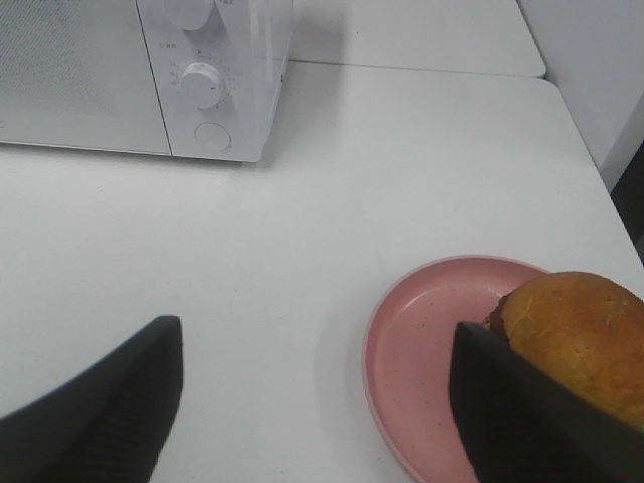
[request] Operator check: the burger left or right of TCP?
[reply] Right, that's it.
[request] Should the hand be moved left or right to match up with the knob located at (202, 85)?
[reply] From what I can see, left.
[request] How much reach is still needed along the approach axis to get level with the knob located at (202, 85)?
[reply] Roughly 35.8 cm.
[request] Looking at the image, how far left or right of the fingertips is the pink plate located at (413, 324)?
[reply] 7.7 cm to the right, approximately.
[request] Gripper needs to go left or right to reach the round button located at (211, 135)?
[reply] Left!
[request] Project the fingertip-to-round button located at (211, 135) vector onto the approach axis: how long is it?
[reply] Looks like 40.1 cm.
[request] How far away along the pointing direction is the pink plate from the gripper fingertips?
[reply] Looks like 24.3 cm.
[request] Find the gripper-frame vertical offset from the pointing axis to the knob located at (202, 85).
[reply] Target offset 2.8 cm up.
